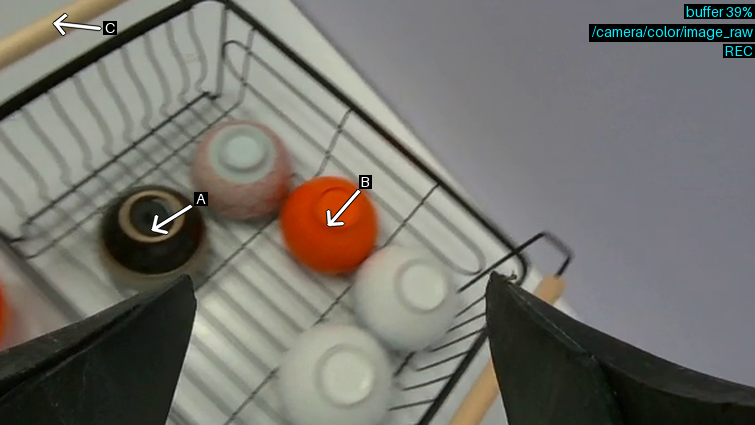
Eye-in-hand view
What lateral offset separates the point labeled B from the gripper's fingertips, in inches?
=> 0.9 left
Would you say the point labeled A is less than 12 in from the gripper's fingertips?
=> No
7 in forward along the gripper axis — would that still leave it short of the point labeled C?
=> Yes
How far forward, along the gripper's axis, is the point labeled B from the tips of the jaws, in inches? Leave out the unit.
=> 10.0
